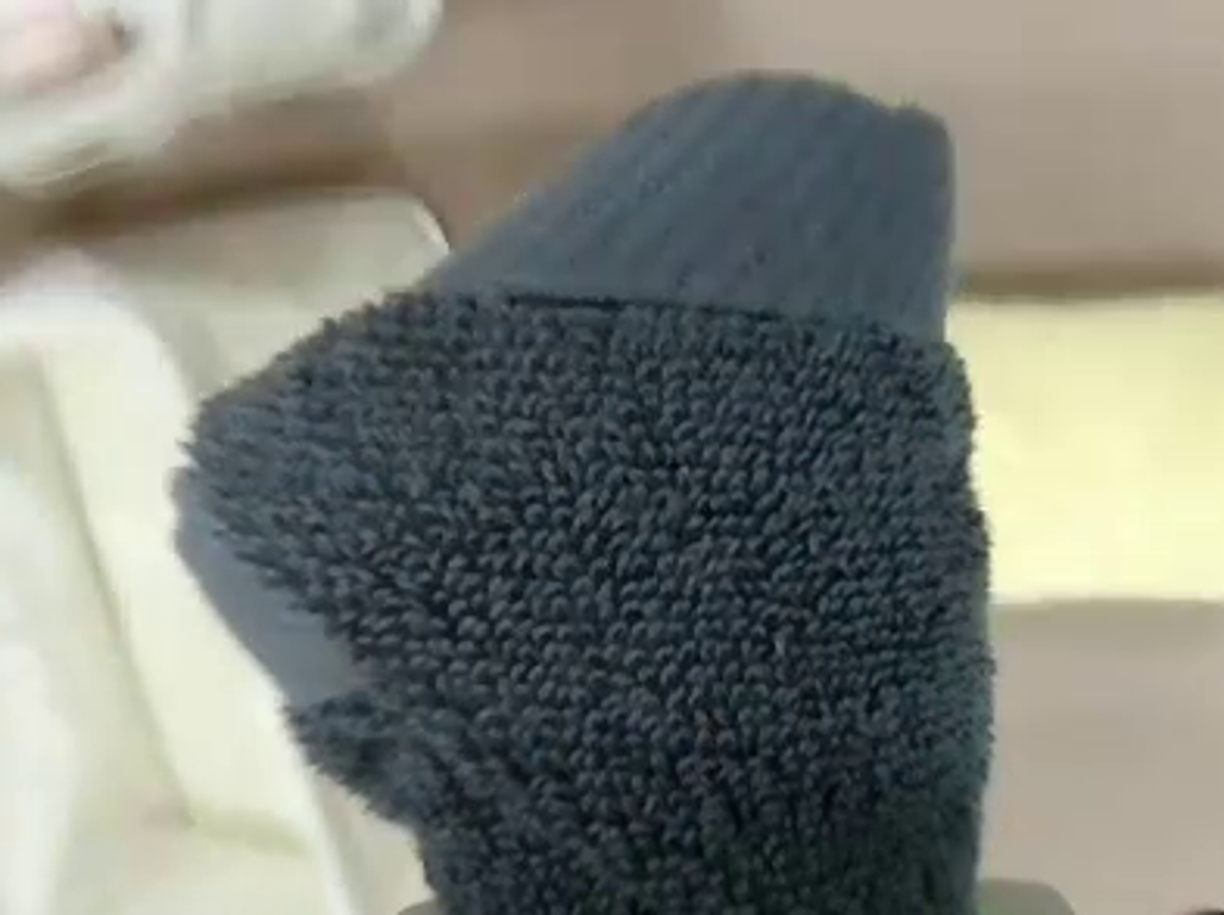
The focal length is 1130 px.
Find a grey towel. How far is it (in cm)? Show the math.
Location: (664, 648)
Endpoints: (276, 684), (989, 617)
Size in pixels = √((989 − 276)² + (684 − 617)²) = 716 px
Actual size ≈ 6.2 cm
Depth = focal length × actual size ÷ size in pixels = 1130 × 6.2 ÷ 716 = 9.8 cm
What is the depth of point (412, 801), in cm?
9.1
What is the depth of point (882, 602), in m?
0.091
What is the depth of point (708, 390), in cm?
9.0
